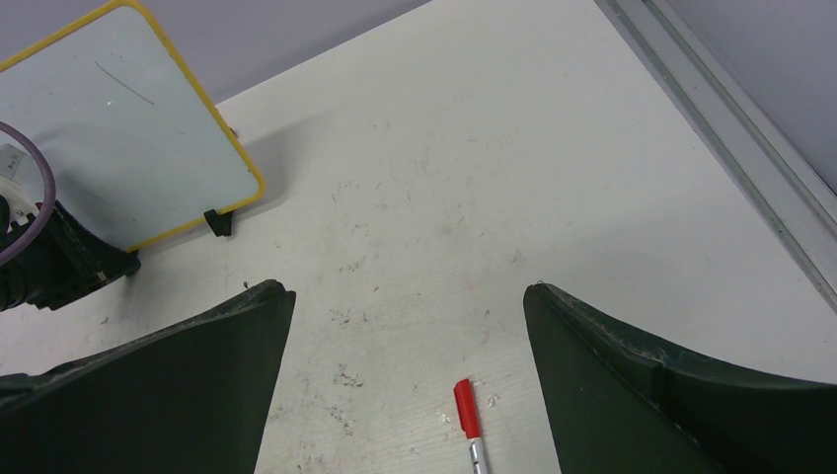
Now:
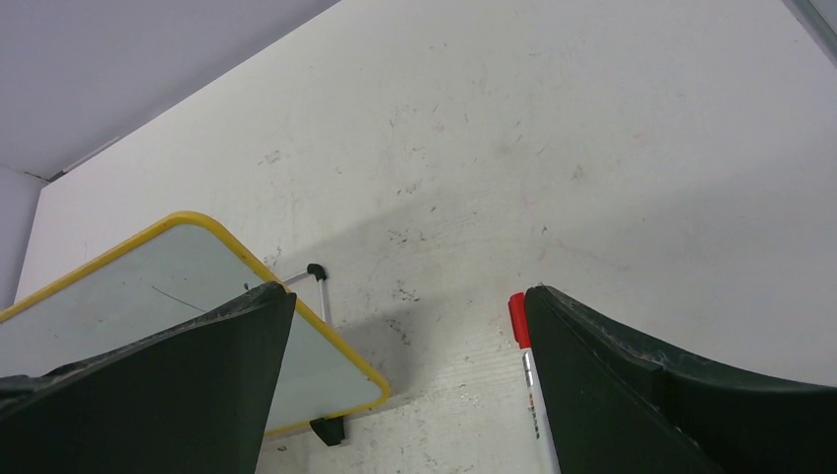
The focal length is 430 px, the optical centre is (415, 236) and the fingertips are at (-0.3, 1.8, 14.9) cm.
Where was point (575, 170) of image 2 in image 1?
[515, 254]
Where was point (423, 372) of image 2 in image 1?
[366, 466]
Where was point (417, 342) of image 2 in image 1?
[359, 432]
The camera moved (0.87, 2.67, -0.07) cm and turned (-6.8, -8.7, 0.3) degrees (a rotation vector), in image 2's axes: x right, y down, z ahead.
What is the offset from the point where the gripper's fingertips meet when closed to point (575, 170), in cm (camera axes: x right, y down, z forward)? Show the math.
Match in image 1: (515, 254)
Lens distortion: small
Without the rotation = (515, 254) rotated by (6.8, 8.7, -0.3) degrees = (587, 202)
Parallax in y = 202 - 170 = 32 px
Pixels from centre = 202 - 236 = -34 px
Depth = (focal length * move down - pixels from centre * move ahead) / parallax = (430 * 2.67 - (-34) * (-0.07)) / 32 = (1148.1 - 2.38) / 32 = 1145.72 / 32 = 35.8 cm
Right of the camera = (x - centre x) * depth / focal length = (575 - 415) * 35.8 / 430 = 13.3 cm
Down from the camera = (y - centre y) * depth / focal length = (170 - 236) * 35.8 / 430 = -5.5 cm
From the fingertips = (right, down, depth) - fingertips = (13.3, -5.5, 35.8) - (-0.3, 1.8, 14.9) = (13.6, -7.3, 20.9) cm
Between the fingers? no
